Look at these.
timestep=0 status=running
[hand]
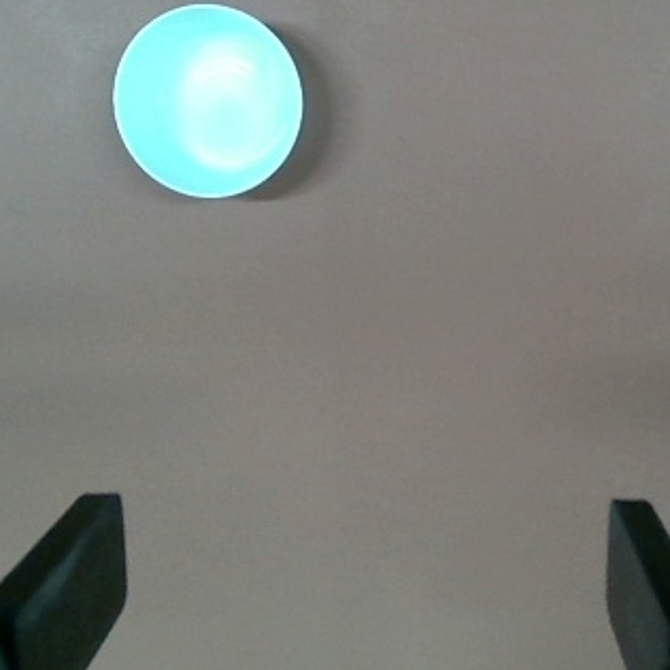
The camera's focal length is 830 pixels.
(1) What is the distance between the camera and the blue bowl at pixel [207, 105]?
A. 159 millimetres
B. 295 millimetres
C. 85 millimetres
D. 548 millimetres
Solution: D. 548 millimetres
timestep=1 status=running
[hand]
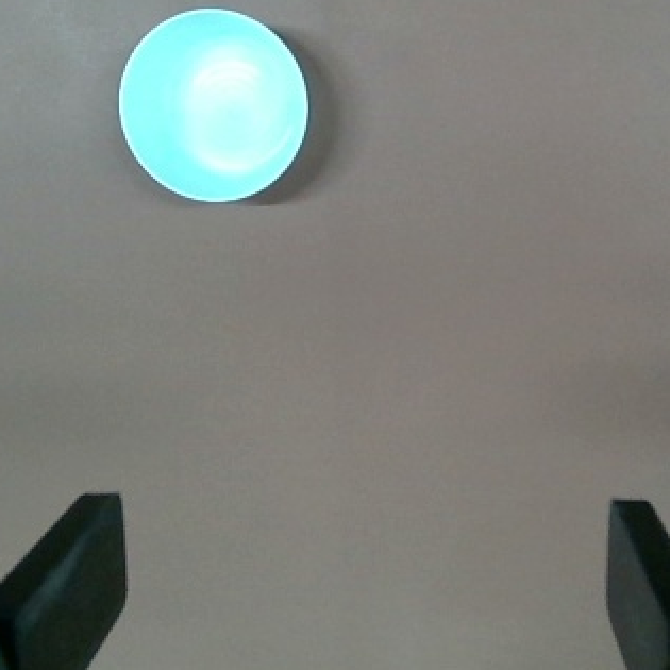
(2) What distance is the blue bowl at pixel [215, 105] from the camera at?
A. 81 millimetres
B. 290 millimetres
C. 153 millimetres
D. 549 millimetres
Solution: D. 549 millimetres
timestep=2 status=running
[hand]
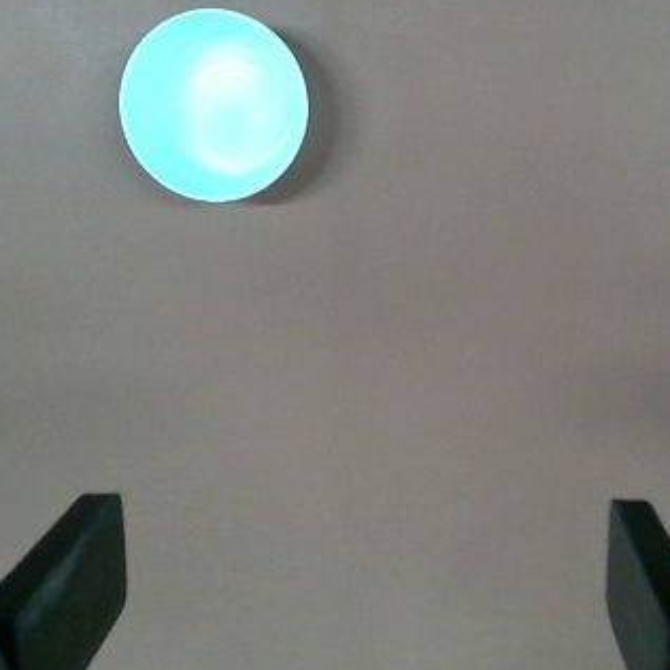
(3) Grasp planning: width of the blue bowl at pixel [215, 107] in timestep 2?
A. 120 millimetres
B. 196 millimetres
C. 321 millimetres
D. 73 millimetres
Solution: A. 120 millimetres
